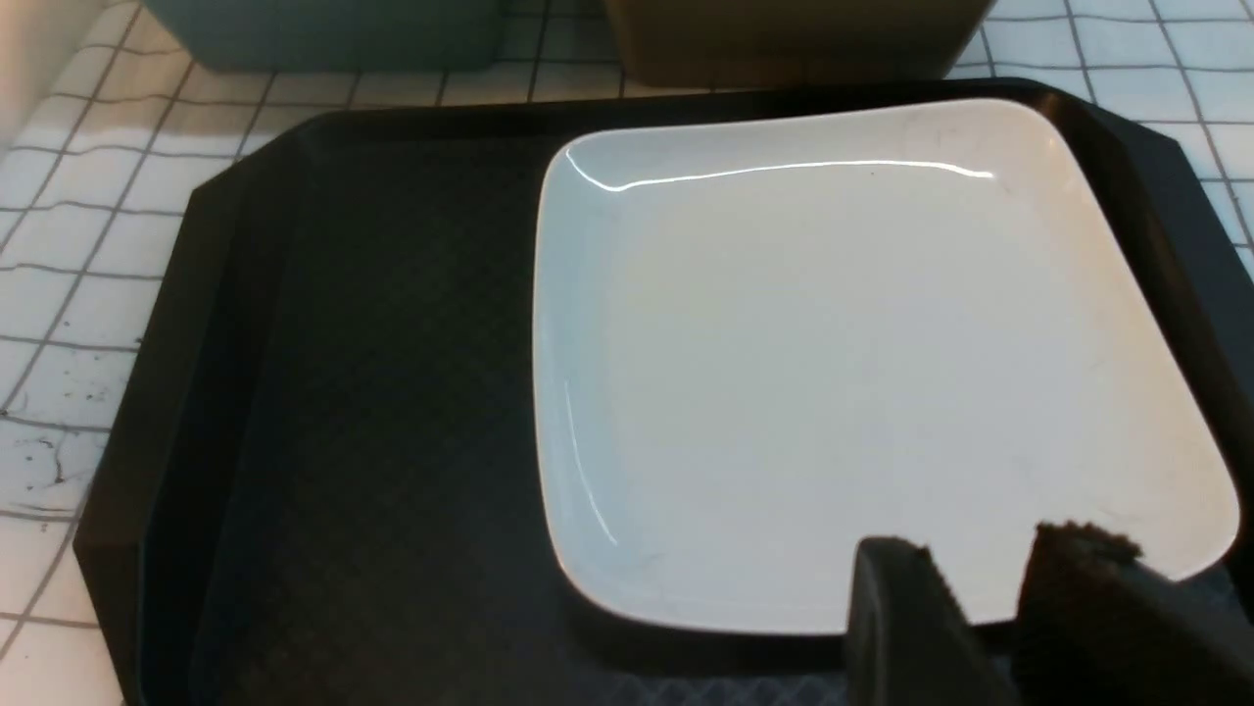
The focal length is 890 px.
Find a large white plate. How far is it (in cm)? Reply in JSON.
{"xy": [834, 363], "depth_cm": 37.5}
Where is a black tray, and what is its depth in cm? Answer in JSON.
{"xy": [344, 413], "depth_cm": 36.9}
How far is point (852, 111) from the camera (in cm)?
45.5
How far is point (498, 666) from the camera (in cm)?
30.8
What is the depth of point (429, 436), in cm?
36.1
